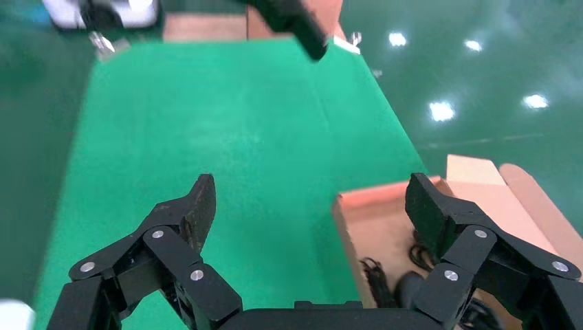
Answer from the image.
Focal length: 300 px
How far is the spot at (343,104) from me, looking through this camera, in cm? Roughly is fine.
62 cm
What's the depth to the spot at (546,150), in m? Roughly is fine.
0.62 m
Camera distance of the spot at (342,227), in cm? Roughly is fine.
44 cm
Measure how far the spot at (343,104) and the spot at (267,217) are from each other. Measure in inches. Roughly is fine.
12 in
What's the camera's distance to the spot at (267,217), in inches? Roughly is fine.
18 in
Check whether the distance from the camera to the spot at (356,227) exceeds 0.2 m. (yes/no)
yes
